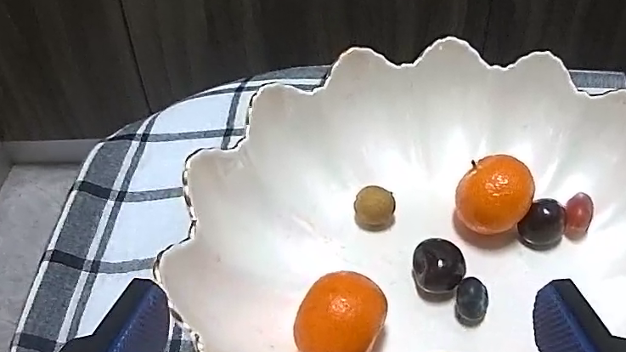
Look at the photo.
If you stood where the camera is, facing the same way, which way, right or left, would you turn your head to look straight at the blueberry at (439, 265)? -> right
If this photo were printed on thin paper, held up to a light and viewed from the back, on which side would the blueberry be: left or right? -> left
